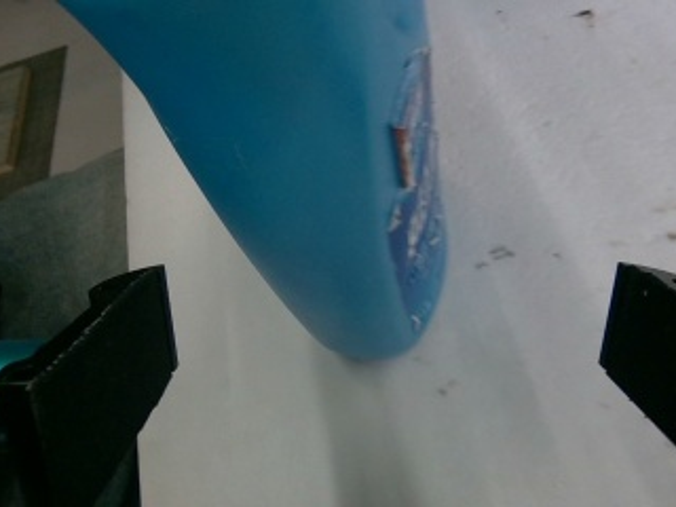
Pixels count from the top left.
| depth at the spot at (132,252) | 22 centimetres |
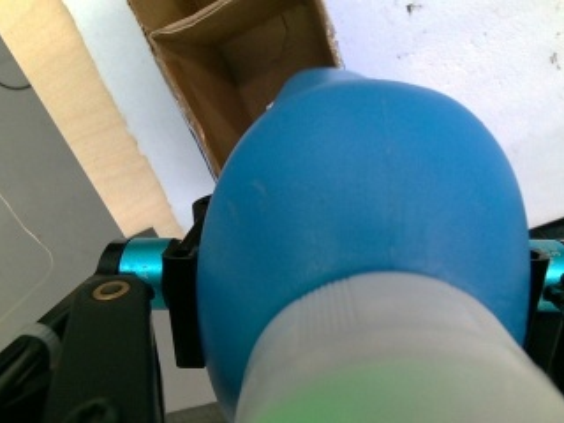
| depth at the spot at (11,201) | 106 centimetres |
